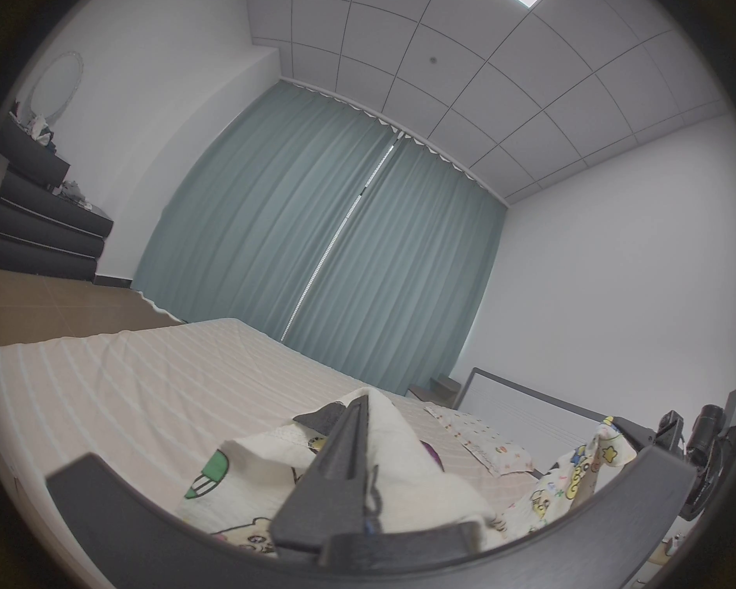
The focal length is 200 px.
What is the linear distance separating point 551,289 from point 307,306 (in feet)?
6.51

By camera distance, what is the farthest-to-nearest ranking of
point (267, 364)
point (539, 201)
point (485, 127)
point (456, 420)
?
point (539, 201)
point (485, 127)
point (456, 420)
point (267, 364)

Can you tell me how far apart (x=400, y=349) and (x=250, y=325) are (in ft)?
4.38

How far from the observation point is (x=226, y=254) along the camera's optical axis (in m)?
1.54

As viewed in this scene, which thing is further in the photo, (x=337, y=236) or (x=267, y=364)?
(x=337, y=236)

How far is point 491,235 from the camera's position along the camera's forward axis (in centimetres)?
210.6

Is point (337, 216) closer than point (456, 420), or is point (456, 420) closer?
point (456, 420)

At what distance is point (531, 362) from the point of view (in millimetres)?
1157

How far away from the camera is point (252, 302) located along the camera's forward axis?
1.56 metres

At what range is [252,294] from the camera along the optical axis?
5.128ft

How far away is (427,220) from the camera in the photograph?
1923 mm

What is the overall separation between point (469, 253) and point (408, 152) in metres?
1.30

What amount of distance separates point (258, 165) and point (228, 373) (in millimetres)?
1882

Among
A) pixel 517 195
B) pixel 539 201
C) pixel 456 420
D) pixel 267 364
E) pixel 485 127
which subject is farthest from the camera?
pixel 517 195

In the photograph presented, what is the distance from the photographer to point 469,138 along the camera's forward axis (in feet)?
5.38

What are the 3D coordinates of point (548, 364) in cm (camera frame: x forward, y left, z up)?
(101.8, -120.1, -46.7)

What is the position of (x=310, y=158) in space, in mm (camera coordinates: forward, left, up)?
(1693, 557, 1316)

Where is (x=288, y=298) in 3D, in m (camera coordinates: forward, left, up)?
(1.611, 0.659, -0.037)

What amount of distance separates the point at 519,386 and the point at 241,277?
231.9 cm

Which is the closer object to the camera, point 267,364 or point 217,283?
point 267,364

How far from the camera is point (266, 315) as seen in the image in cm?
157.1

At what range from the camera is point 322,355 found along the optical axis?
1.66 metres

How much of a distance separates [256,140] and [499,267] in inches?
114.36
